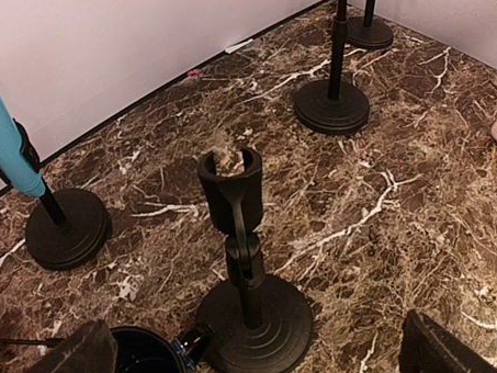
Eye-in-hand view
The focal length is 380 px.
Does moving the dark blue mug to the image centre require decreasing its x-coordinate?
No
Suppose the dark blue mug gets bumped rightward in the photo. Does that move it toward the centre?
Yes
